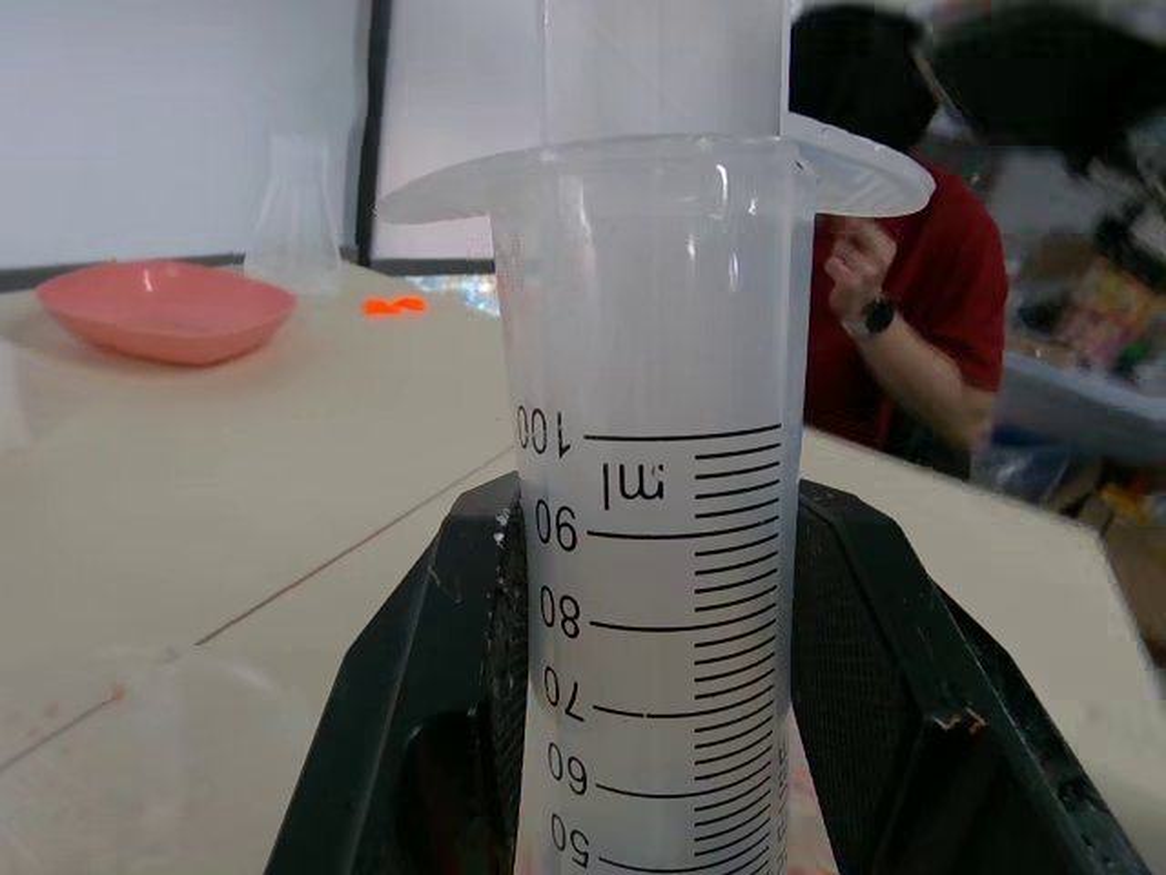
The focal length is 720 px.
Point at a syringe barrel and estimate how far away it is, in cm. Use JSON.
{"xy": [654, 545], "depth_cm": 7.6}
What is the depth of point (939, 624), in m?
0.064
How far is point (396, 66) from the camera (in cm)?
92.5
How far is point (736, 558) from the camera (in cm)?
7.6
